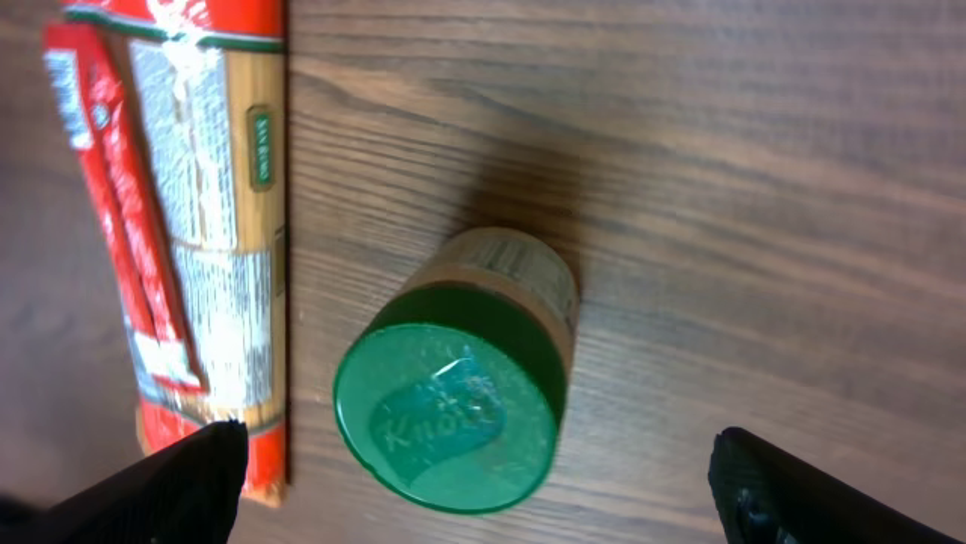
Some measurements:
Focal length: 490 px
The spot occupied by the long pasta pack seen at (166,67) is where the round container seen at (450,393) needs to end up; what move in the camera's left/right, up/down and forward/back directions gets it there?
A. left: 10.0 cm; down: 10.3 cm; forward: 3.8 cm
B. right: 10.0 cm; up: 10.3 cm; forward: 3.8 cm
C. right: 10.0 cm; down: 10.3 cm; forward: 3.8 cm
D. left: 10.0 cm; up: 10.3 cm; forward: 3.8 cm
D
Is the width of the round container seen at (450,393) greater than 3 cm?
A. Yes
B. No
A
